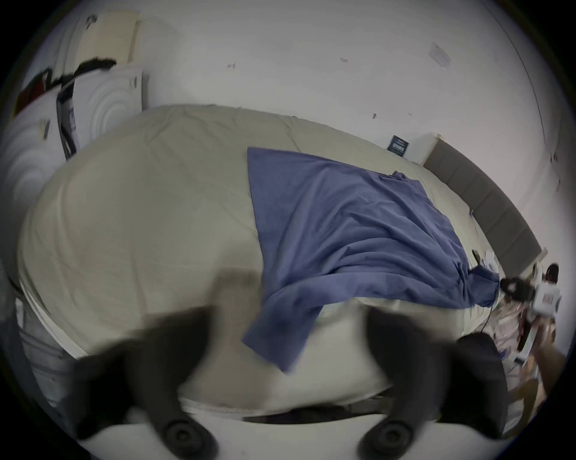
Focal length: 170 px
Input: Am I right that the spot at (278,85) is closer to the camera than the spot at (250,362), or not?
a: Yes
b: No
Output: b
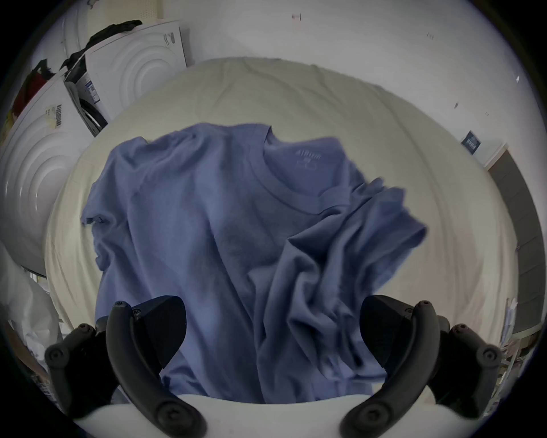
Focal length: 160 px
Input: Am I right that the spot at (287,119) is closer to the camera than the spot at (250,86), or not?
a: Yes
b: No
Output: a
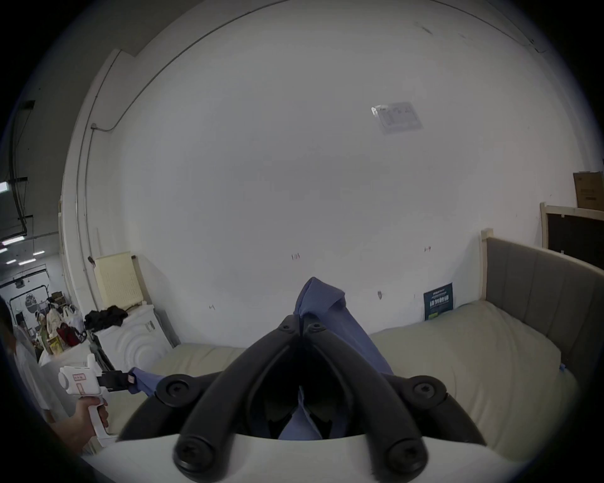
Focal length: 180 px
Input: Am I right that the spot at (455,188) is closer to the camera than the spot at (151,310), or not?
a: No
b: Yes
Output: b
